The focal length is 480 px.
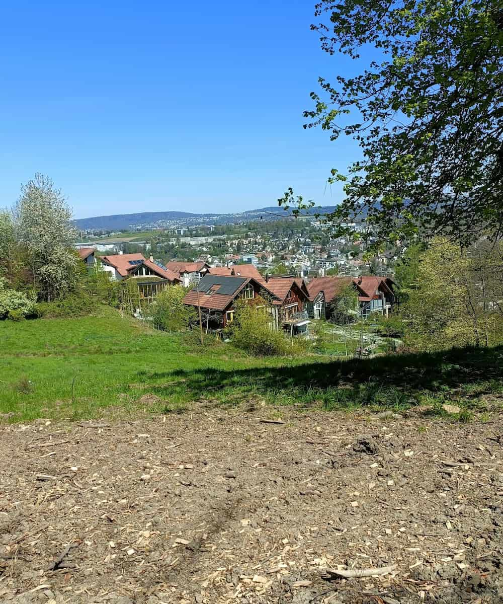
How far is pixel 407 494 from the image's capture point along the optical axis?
4281 mm

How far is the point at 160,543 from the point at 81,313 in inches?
1300

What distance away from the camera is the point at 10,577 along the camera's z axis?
11.8 ft

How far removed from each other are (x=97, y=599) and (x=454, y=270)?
25472mm

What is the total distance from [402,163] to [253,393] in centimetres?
431

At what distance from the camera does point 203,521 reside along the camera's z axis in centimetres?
409

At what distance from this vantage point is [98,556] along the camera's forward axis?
12.4 feet

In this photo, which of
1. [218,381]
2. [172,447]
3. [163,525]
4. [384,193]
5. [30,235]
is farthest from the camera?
[30,235]

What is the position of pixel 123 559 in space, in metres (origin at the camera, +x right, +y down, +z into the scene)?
(-0.98, 1.98, 3.71)

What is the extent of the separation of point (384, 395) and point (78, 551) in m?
4.64

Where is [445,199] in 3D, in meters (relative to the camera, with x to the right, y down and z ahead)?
(3.19, -1.69, 7.91)

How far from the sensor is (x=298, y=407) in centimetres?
701

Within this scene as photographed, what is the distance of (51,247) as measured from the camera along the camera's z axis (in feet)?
115

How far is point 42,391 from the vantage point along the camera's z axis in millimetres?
10227

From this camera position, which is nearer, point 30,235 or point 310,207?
point 310,207

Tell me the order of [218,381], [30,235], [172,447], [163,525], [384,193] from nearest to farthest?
[163,525] < [172,447] < [384,193] < [218,381] < [30,235]

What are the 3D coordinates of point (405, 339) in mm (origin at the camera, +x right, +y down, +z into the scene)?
(9315, 2271, 29234)

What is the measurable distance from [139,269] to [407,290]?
41.2m

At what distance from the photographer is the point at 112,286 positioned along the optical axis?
139 feet

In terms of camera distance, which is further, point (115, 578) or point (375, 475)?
point (375, 475)

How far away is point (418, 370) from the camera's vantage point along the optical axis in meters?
8.79

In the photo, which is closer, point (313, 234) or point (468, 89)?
point (468, 89)

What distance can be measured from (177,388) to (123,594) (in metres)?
5.92
